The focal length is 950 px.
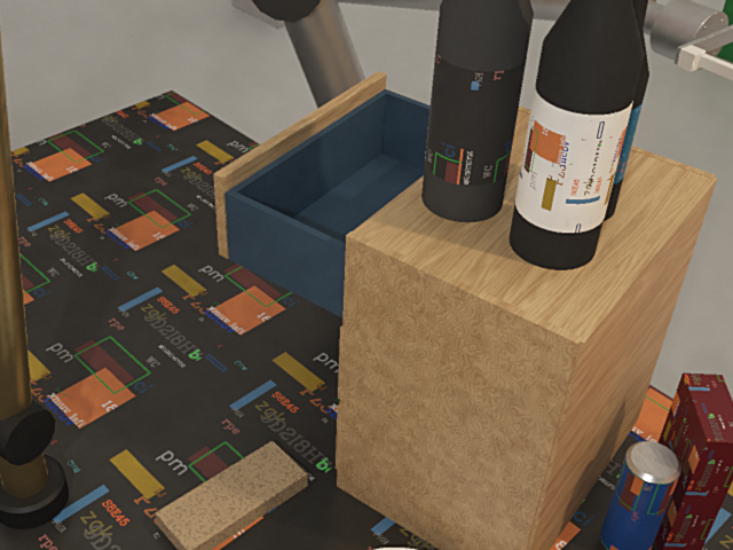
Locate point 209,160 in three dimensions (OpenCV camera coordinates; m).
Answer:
(-0.261, -0.189, 1.567)

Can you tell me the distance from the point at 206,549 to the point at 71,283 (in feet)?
1.615

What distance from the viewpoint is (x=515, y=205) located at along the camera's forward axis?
0.817m

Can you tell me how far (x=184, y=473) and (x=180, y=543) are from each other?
0.108m

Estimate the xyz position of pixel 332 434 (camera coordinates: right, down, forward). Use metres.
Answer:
(-0.040, 0.188, 1.117)

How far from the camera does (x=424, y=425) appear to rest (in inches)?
35.85

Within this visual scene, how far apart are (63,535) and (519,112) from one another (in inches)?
25.97

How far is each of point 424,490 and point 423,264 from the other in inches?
10.76

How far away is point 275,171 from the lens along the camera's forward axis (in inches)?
38.60

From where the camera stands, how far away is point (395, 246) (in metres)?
0.831

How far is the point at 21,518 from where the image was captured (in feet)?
3.210

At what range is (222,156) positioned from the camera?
1.579 meters

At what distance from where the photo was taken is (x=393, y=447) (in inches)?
37.72

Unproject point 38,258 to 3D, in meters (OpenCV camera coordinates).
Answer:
(-0.470, -0.024, 1.348)

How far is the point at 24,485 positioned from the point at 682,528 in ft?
2.216

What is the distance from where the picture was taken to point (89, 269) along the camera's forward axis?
1.333 meters

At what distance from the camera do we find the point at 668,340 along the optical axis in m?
2.593

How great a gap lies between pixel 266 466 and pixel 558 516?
316 mm
